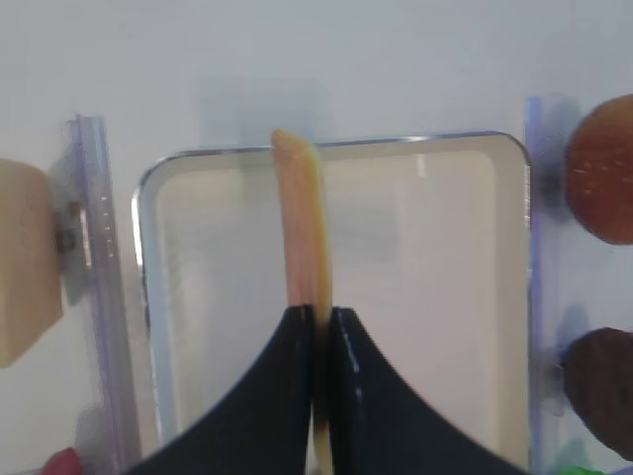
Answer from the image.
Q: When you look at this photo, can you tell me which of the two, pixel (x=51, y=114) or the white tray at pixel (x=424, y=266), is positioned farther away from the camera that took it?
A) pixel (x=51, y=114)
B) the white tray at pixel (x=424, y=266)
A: B) the white tray at pixel (x=424, y=266)
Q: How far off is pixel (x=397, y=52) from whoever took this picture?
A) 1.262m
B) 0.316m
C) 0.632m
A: B) 0.316m
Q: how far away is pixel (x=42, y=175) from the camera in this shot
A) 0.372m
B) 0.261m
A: B) 0.261m
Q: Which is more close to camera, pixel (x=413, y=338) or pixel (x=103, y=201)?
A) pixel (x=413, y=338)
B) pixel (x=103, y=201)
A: B) pixel (x=103, y=201)
